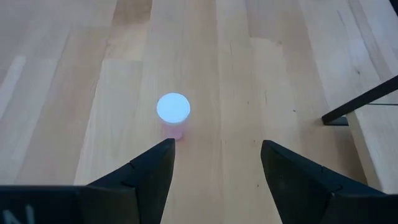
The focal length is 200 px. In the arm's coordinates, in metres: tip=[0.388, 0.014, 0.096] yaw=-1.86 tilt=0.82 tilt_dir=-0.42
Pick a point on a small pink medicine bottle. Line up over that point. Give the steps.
Small pink medicine bottle: at (173, 113)
Where the gripper would land: (197, 178)
Gap right in the picture: about -0.027 m
Gap up in the picture: about 0.040 m
Picture right, in the arm's axes = (cos(yaw), sin(yaw)) = (cos(-1.86), sin(-1.86)) = (-0.285, -0.958)
Picture up, in the arm's axes = (-sin(yaw), cos(yaw)) = (0.958, -0.285)
Move = gap right * picture right + gap up * picture up = -0.027 * (-0.285, -0.958) + 0.040 * (0.958, -0.285) = (0.046, 0.014) m
Target = tip + move = (0.388, 0.014) + (0.046, 0.014) = (0.434, 0.028) m
Distance to move = sqrt(0.046^2 + 0.014^2) = 0.048 m
Already lined up (within 0.02 m)? 0.048 >= 0.02, so no
